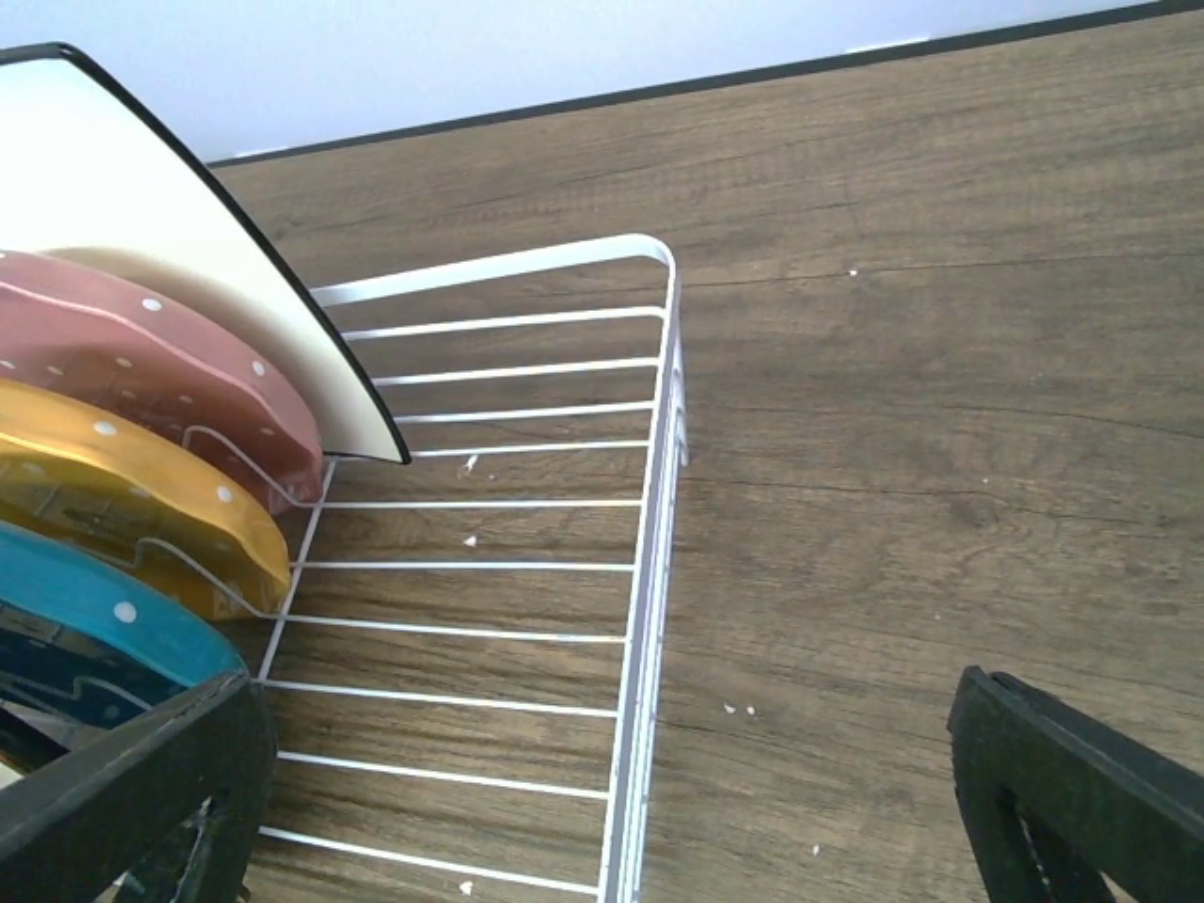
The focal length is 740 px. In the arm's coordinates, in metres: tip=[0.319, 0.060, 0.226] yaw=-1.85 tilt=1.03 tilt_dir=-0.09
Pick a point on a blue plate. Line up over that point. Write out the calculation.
Blue plate: at (123, 638)
Spot straight below the gripper: (779, 843)
Offset right in the picture: about -0.200 m
Offset up in the picture: about 0.054 m
Picture right, in the arm's axes = (cos(yaw), sin(yaw)) = (cos(-1.85), sin(-1.85)) = (-0.276, -0.961)
Picture up, in the arm's axes = (-sin(yaw), cos(yaw)) = (0.961, -0.276)
Move = offset right * picture right + offset up * picture up = -0.200 * (-0.276, -0.961) + 0.054 * (0.961, -0.276) = (0.107, 0.177) m
Goal = tip + move = (0.319, 0.060) + (0.107, 0.177) = (0.426, 0.237) m
Length of the move = sqrt(0.107^2 + 0.177^2) = 0.207 m
Lined up already (within 0.02 m)? 0.207 >= 0.02, so no
